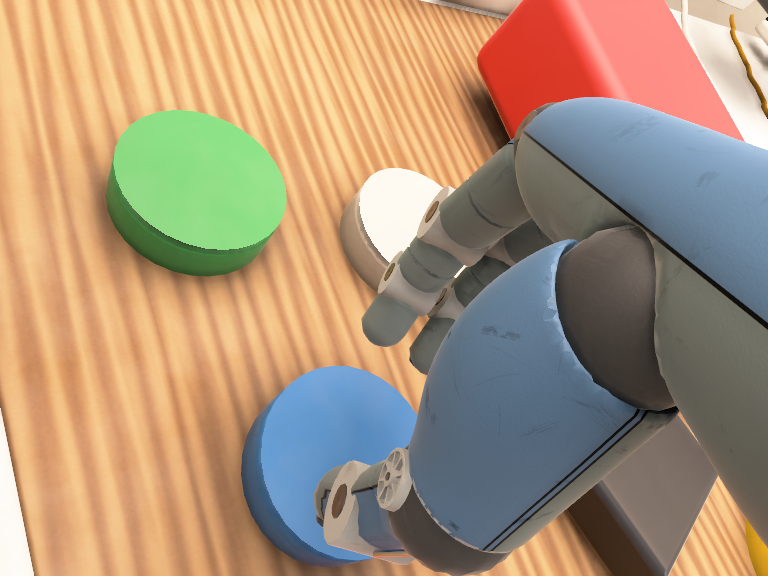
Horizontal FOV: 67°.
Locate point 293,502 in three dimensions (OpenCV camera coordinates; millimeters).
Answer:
(-47, 112, 302)

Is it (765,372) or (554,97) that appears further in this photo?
(554,97)

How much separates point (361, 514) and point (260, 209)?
243mm

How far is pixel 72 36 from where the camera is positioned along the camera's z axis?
41.5 centimetres

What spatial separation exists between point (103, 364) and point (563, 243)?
28.0cm

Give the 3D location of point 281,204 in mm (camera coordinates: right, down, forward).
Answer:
(-70, -57, 394)

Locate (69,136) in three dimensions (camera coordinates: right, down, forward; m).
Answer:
(-0.205, -0.099, 0.376)

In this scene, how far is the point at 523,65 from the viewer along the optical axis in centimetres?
56.7

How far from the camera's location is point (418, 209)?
1.520 ft

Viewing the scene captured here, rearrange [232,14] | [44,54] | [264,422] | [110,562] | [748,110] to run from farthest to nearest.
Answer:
[748,110], [232,14], [44,54], [264,422], [110,562]

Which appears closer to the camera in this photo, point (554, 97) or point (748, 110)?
point (554, 97)

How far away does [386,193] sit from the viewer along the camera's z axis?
453 millimetres

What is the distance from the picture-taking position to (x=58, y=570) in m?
0.268

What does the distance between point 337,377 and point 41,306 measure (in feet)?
0.557

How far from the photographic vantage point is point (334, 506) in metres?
0.205

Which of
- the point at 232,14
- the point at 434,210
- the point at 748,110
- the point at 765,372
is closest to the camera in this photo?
the point at 765,372

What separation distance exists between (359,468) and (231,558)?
0.151 metres

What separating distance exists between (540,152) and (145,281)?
0.273m

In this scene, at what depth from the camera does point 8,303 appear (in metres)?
0.310

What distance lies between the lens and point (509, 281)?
0.414 ft

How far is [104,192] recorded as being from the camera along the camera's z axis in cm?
37.0

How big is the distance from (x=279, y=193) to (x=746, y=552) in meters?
0.515

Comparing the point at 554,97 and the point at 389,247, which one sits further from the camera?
the point at 554,97
